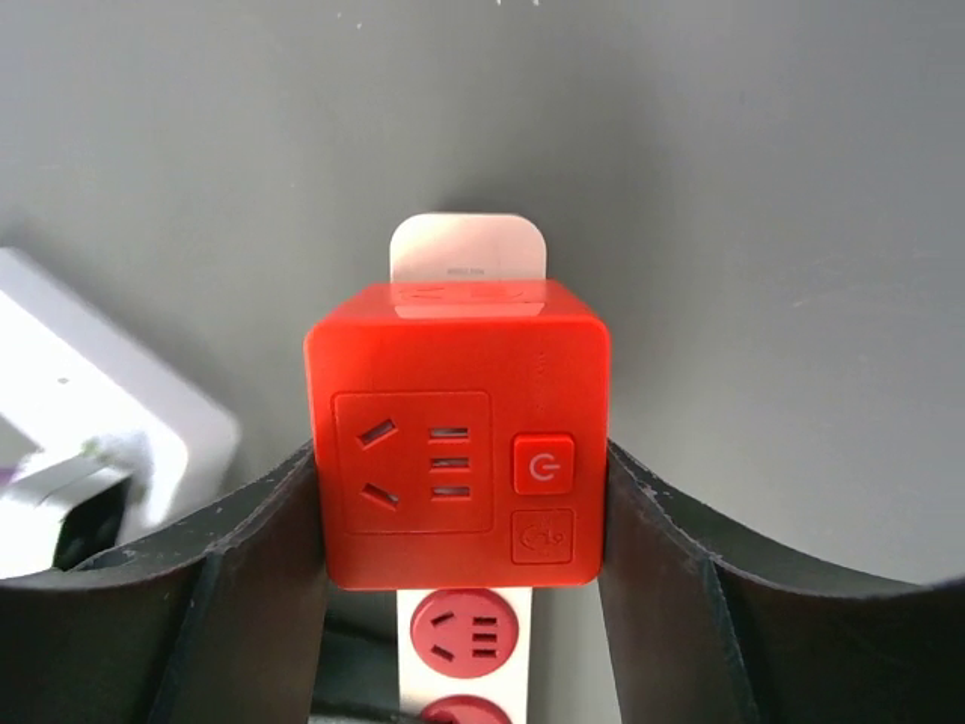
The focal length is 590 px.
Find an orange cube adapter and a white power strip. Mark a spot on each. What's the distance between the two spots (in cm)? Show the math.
Orange cube adapter: pixel (457, 392), depth ≈ 10.9 cm
White power strip: pixel (82, 388), depth ≈ 23.9 cm
Difference across the image ≈ 15.9 cm
Depth difference = 23.9 - 10.9 = 13.0 cm
Straight-line distance = √(difference across the image² + depth difference²) = √(15.9² + 13.0²) = 20.5 cm
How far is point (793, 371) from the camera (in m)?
0.180
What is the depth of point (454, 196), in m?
0.204
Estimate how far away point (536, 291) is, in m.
0.145
